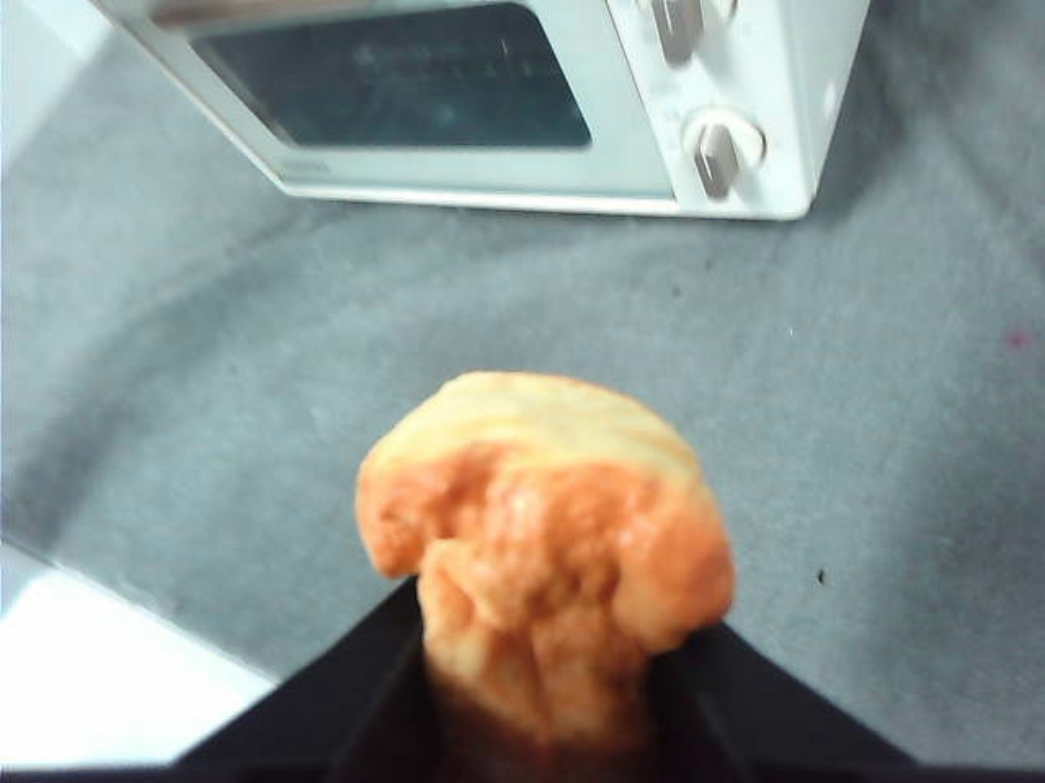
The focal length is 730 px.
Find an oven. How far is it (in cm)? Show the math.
Pixel: (492, 163)
Endpoints: (203, 110), (840, 110)
Apparent size = 840 − 203 = 637 px
Actual size ≈ 37.3 cm
Depth = focal length × actual size / apparent size = 730 × 37.3 / 637 = 42.7 cm
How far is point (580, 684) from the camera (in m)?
0.08
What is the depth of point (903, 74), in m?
0.40
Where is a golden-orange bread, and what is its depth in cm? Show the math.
Pixel: (539, 540)
Endpoints: (422, 620), (722, 524)
Apparent size = √((722 − 422)² + (620 − 524)²) = 315 px
Actual size ≈ 3.7 cm
Depth = focal length × actual size / apparent size = 730 × 3.7 / 315 = 8.6 cm
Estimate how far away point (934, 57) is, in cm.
39.7
